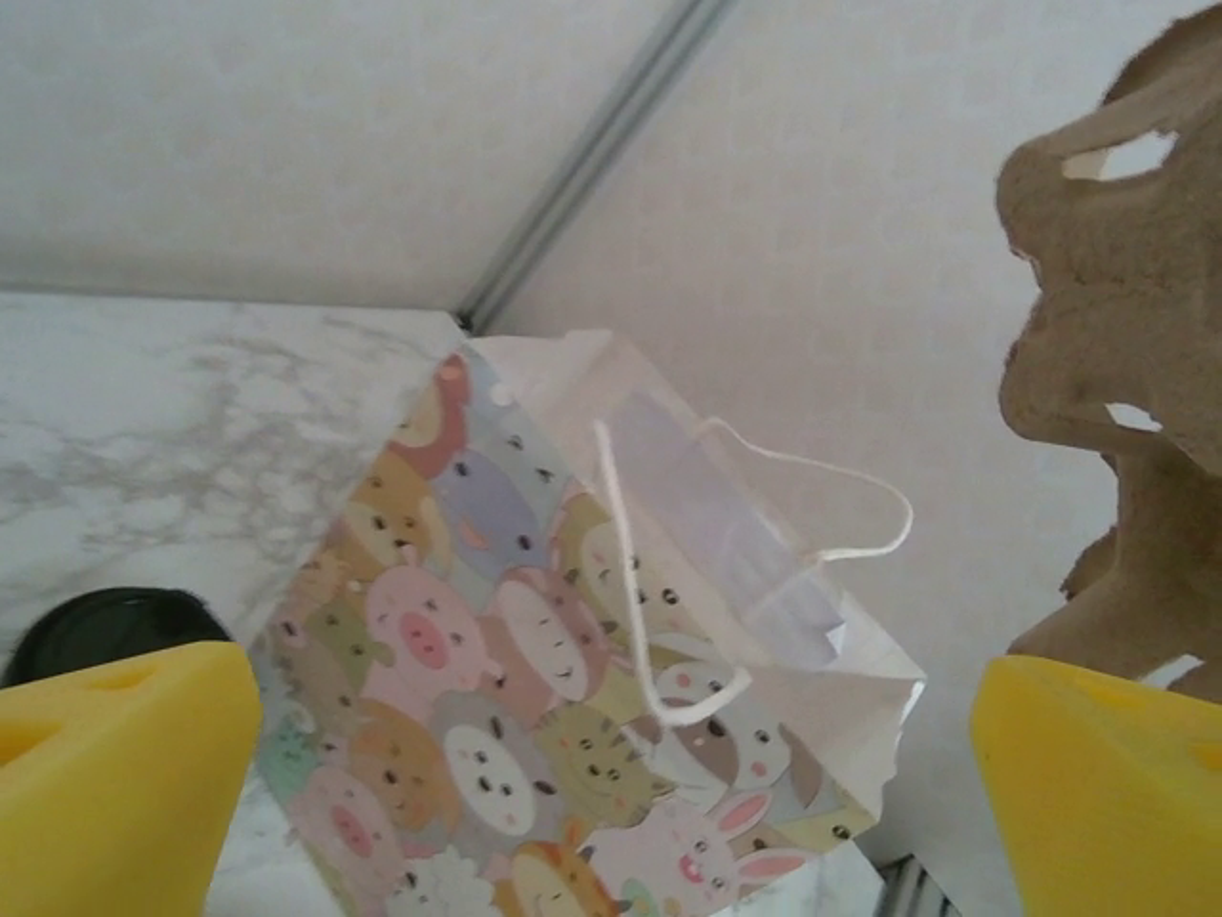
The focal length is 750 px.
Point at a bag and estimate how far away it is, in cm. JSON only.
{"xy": [499, 736], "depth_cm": 29.8}
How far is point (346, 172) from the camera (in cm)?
61.0
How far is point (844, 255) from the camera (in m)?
0.672
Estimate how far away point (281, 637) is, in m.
0.354
